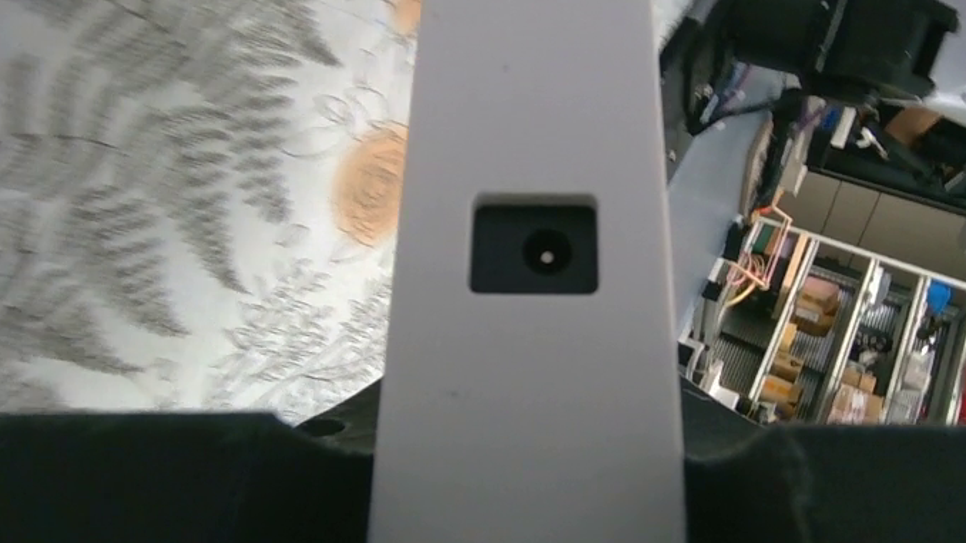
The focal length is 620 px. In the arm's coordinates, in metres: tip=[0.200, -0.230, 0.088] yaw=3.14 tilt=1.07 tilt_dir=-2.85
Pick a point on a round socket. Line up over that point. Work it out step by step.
Round socket: at (535, 252)
Where the gripper would land: (310, 224)
Offset right in the image ≈ -0.045 m (measured in the arm's xy plane; from this camera angle, the point appears right of the landing spot)
Offset up in the image ≈ 0.058 m (measured in the arm's xy plane; from this camera angle, the point appears below the landing spot)
Image right, in the arm's axes = (cos(yaw), sin(yaw)) = (cos(3.14), sin(3.14)) = (-1.000, 0.002)
Image up, in the arm's axes = (-sin(yaw), cos(yaw)) = (-0.002, -1.000)
Move = offset right × image right + offset up × image up = -0.045 × (-1.000, 0.002) + 0.058 × (-0.002, -1.000) = (0.045, -0.058) m
Target = tip + move = (0.200, -0.230) + (0.045, -0.058) = (0.245, -0.288) m
Length of the move = √(0.045² + (-0.058)²) = 0.073 m
Lined up before the move (within 0.02 m)? 0.073 ≥ 0.02, so no
